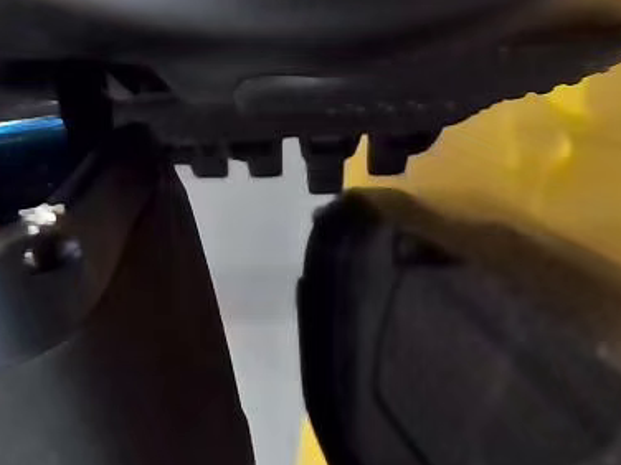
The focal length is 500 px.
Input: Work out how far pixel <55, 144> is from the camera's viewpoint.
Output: 0.058 m
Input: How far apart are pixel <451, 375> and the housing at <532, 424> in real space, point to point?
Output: 0.022 m
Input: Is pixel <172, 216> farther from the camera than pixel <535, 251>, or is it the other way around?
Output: pixel <535, 251>
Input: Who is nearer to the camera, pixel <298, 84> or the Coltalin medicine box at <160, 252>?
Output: not found
